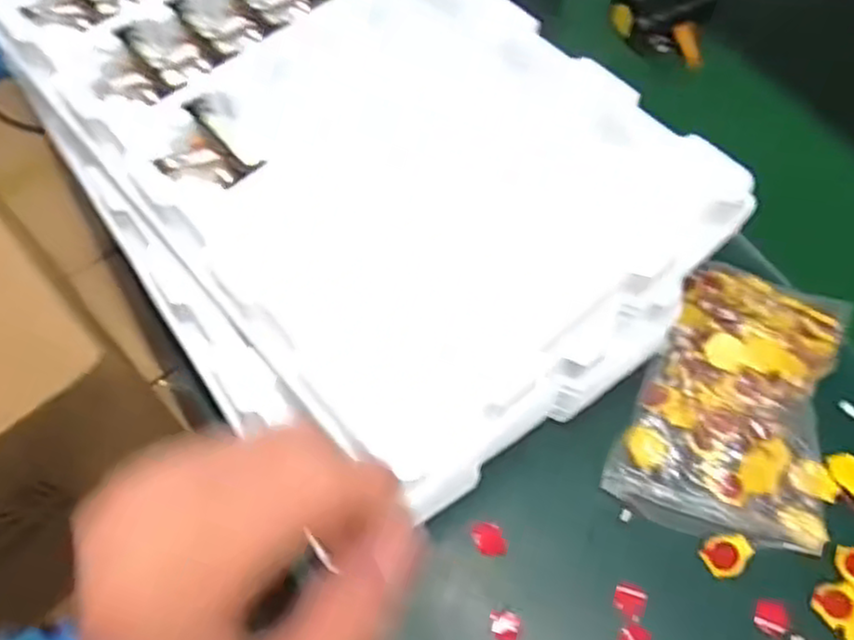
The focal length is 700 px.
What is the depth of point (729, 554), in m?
0.383
